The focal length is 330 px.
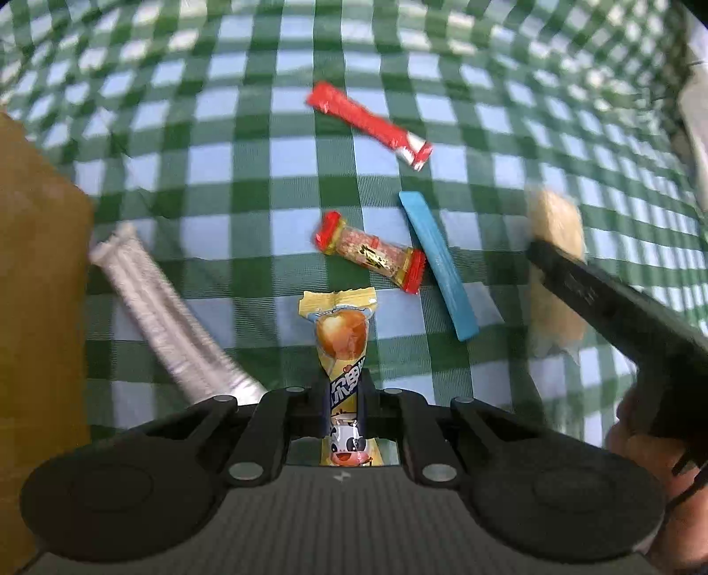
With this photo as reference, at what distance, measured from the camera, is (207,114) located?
21.1 centimetres

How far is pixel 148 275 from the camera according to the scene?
17.9 centimetres

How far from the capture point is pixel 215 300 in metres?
0.188

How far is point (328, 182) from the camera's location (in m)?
0.214

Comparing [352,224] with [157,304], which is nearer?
[157,304]

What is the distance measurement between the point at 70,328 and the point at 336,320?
0.576ft

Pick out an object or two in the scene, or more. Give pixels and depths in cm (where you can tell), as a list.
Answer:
- narrower yellow candy bar [343, 349]: 14.1 cm
- long silver packet [163, 309]: 17.6 cm
- blue strip [437, 266]: 20.7 cm
- small red-ended sweet [372, 252]: 20.1 cm
- cardboard box [39, 283]
- red stick [367, 124]: 22.2 cm

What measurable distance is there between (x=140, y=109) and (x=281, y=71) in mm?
125

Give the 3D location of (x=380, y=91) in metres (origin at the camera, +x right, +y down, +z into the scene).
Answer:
(0.030, -0.170, 0.236)

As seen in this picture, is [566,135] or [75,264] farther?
[566,135]

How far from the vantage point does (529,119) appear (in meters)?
0.260

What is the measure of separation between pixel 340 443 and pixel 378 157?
189 mm

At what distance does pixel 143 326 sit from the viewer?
17.1cm

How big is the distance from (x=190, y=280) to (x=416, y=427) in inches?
6.46

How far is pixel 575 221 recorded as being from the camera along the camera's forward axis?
18.6cm

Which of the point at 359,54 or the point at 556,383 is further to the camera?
the point at 359,54

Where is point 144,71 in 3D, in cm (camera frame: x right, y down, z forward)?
(-18.9, -21.1, 21.3)

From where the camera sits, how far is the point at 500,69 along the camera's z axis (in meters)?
0.271
